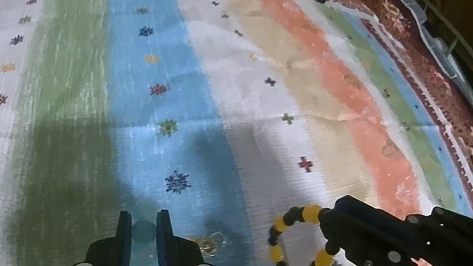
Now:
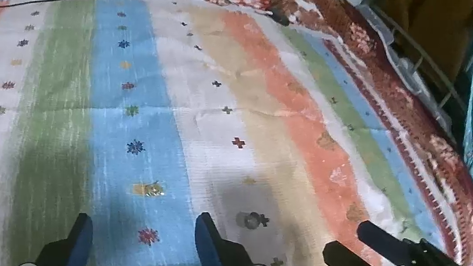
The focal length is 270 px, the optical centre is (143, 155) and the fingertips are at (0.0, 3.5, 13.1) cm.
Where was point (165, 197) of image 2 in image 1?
[222, 255]
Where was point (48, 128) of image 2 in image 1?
[54, 162]
